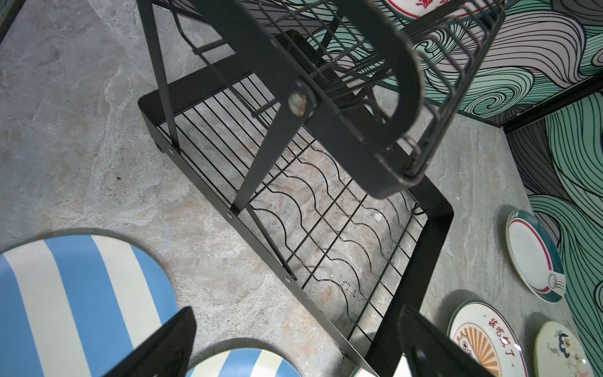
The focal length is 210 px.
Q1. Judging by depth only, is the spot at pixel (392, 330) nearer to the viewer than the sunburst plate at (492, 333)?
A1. yep

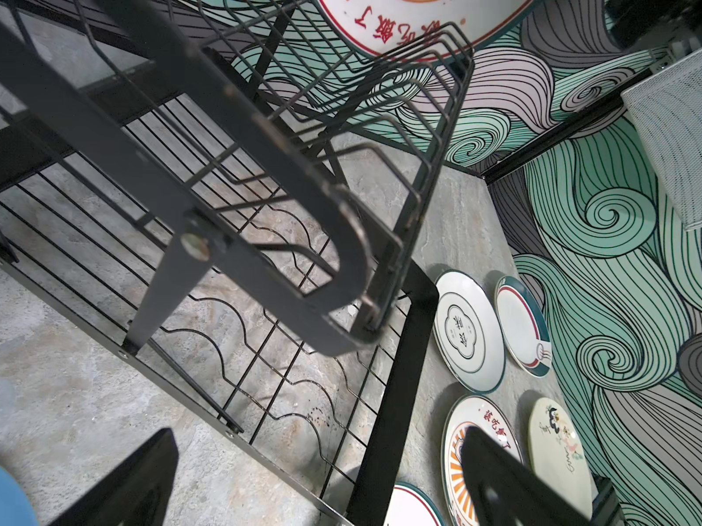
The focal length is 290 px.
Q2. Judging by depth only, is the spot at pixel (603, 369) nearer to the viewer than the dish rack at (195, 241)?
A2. nope

